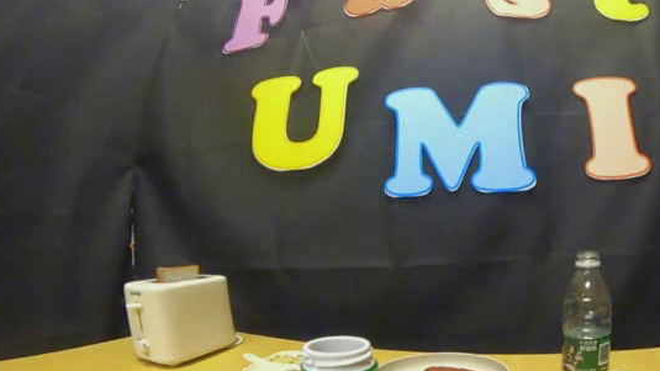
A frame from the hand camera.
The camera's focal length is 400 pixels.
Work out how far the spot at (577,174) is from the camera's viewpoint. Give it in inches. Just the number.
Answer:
29.8
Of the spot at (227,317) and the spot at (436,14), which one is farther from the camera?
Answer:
spot at (436,14)
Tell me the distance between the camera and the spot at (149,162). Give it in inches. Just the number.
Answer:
47.3
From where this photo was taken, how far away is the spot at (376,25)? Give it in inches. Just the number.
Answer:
39.9
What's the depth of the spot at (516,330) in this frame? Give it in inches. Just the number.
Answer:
29.1
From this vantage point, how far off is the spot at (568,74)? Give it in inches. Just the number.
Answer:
31.8
